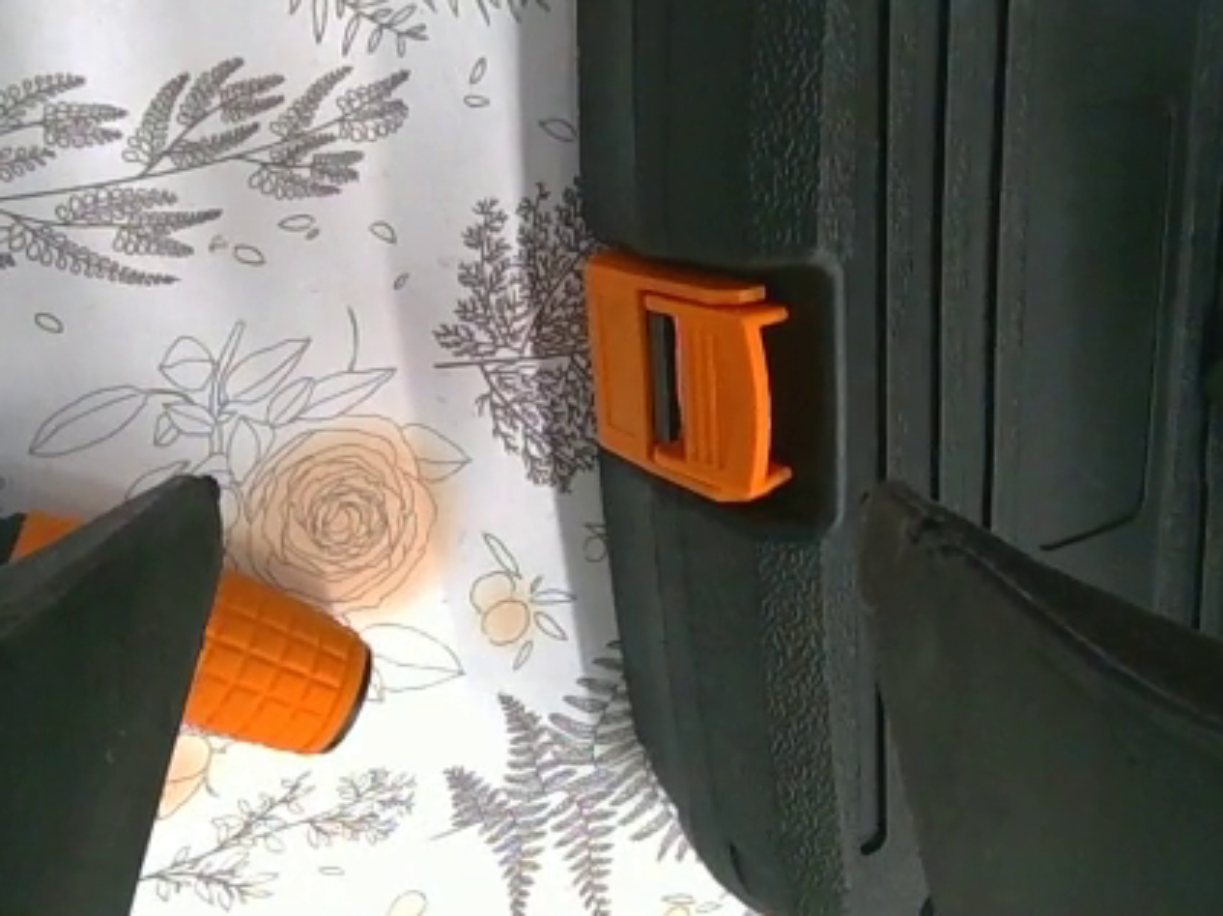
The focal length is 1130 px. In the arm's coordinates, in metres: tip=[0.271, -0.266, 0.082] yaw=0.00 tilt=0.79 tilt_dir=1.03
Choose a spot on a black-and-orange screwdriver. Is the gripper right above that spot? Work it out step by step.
Black-and-orange screwdriver: pixel (279, 679)
Going straight down, the gripper lands at: (363, 388)
Offset right in the image ≈ -0.024 m
Offset up in the image ≈ -0.041 m
Image right, in the arm's axes = (cos(yaw), sin(yaw)) = (cos(0.00), sin(0.00)) = (1.000, 0.000)
Image up, in the arm's axes = (-sin(yaw), cos(yaw)) = (0.000, 1.000)
Move = offset right · image right + offset up · image up = -0.024 · (1.000, 0.000) + (-0.041) · (0.000, 1.000) = (-0.024, -0.041) m
Target = tip + move = (0.271, -0.266) + (-0.024, -0.041) = (0.247, -0.307) m
Length of the move = √((-0.024)² + (-0.041)²) = 0.048 m
Lined up (within 0.02 m)? 0.048 ≥ 0.02, so no
